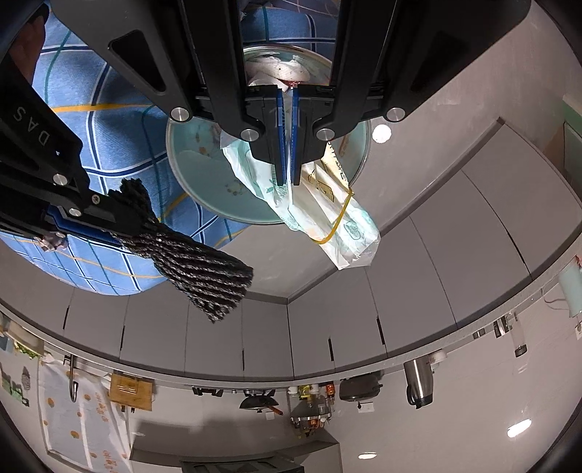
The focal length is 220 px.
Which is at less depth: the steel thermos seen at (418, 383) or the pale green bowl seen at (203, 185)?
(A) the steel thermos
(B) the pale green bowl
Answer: (B) the pale green bowl
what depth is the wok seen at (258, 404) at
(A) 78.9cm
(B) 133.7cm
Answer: (B) 133.7cm
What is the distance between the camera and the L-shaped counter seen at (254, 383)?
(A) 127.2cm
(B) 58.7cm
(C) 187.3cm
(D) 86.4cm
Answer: (A) 127.2cm
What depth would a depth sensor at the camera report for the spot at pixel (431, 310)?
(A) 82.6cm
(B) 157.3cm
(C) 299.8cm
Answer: (A) 82.6cm
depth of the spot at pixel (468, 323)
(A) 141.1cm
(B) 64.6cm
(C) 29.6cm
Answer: (B) 64.6cm
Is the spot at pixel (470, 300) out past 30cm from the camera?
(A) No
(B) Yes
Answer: (B) Yes
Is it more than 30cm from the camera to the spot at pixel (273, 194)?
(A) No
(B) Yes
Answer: (A) No
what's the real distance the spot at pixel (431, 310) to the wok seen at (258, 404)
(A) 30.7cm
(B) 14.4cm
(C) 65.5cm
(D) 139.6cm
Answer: (D) 139.6cm
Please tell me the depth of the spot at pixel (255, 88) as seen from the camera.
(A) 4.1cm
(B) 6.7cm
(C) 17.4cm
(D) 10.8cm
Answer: (B) 6.7cm
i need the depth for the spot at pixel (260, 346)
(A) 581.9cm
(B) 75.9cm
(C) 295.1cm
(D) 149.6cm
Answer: (D) 149.6cm
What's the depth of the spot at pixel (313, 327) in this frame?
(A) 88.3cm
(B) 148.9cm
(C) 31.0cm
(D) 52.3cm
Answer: (B) 148.9cm
